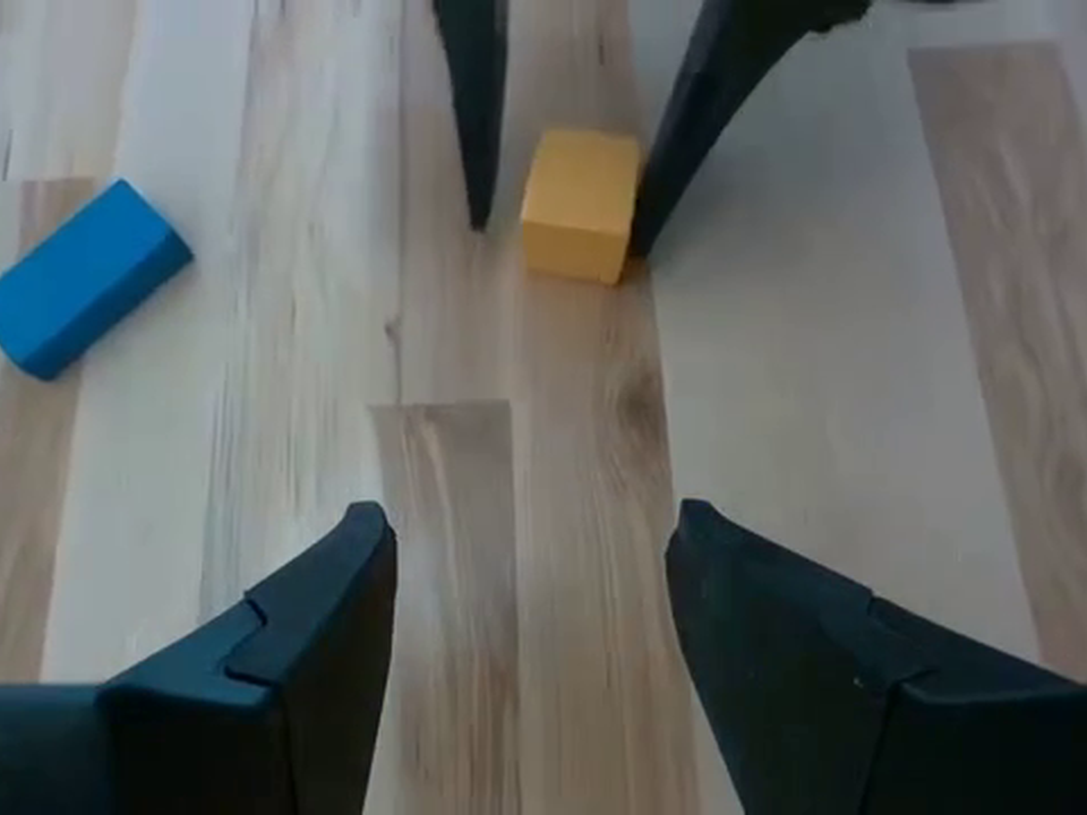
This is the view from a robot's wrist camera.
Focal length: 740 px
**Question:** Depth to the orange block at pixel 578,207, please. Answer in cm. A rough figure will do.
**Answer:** Approximately 20 cm.

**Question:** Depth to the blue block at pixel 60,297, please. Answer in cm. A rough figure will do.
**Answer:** Approximately 22 cm.

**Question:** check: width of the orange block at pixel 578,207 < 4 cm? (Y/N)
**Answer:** Y

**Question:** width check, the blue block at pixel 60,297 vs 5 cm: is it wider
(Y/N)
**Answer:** N

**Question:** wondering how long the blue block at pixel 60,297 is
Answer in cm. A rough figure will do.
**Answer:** close to 6 cm

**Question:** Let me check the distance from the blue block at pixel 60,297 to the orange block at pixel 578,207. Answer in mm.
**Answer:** Straight line: 154 mm.

